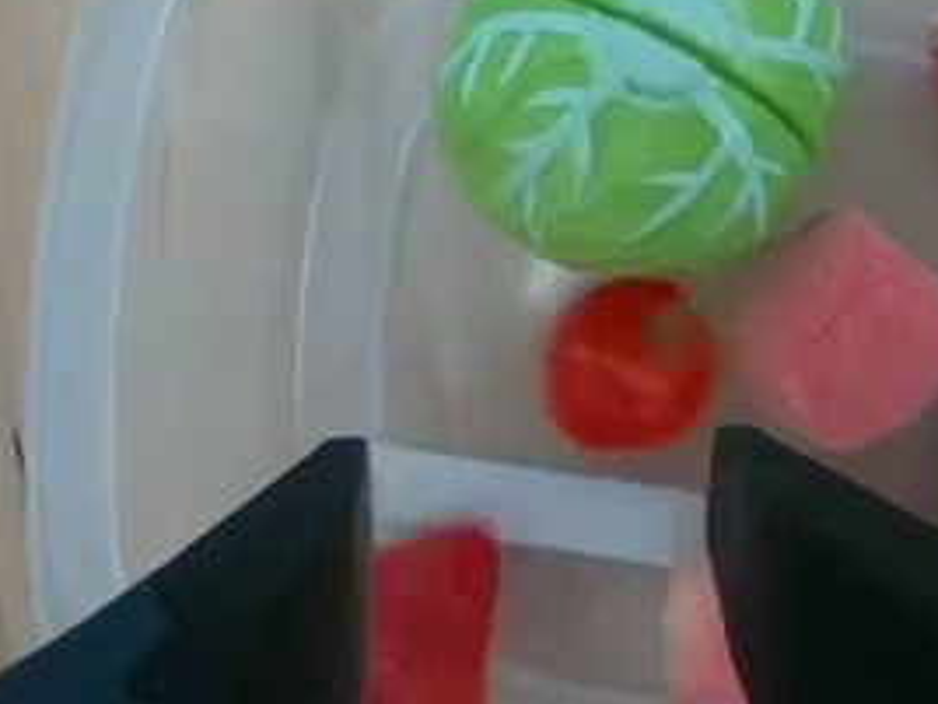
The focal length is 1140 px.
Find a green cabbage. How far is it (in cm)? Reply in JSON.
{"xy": [638, 71], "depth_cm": 12.9}
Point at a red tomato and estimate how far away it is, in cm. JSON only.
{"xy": [631, 359], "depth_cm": 15.5}
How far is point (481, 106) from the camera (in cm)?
13.6
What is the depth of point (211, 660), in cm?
6.3
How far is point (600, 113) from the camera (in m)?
0.130
